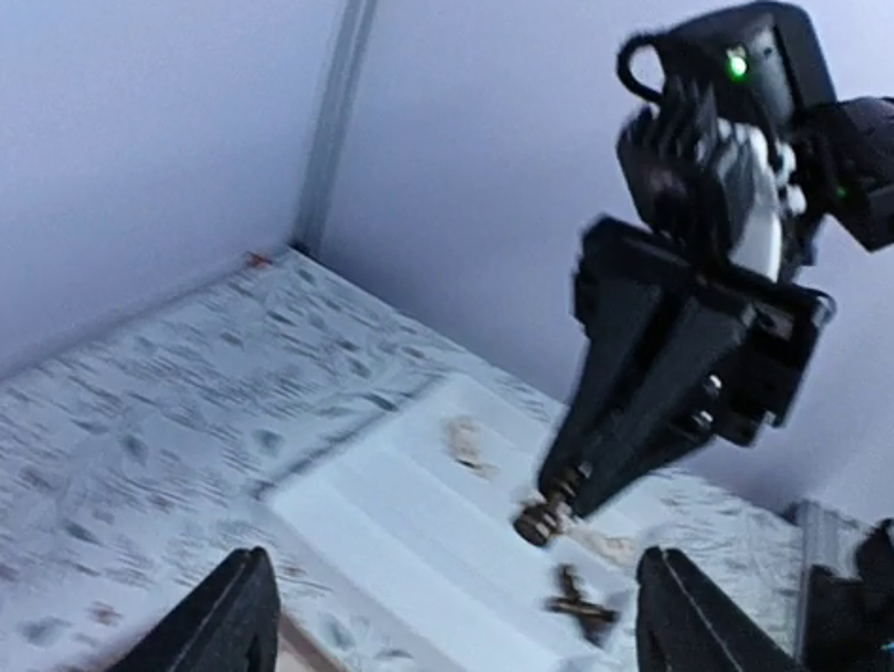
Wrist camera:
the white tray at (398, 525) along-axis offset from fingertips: 11.3in
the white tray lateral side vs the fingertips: Left
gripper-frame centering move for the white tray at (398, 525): Left: 1.8in / down: 12.6in
